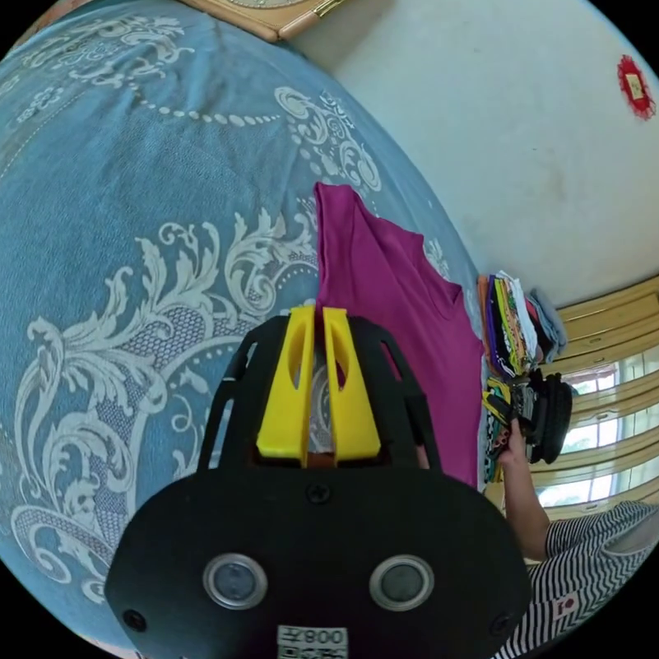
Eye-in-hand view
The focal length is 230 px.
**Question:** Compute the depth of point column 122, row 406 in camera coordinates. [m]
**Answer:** ~0.154 m

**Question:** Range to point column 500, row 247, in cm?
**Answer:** ~148.2 cm

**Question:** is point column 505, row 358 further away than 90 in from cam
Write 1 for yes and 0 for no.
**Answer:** 0

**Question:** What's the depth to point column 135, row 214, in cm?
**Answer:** ~18.1 cm

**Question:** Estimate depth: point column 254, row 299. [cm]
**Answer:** ~28.1 cm

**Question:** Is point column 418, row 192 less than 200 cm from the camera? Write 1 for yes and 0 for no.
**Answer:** 1

